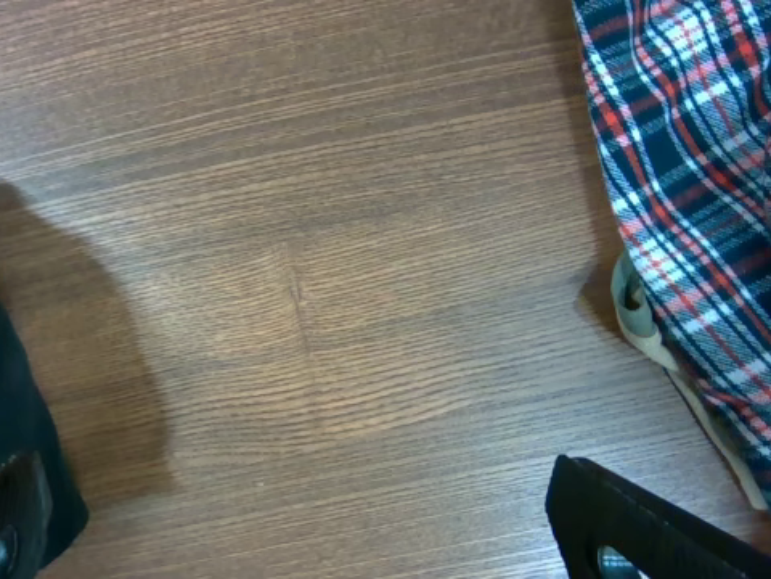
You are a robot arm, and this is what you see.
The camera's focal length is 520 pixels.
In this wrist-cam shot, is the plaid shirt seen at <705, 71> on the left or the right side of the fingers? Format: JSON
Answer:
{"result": "right"}
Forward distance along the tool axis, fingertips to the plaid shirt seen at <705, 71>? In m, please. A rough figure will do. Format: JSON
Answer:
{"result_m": 0.19}
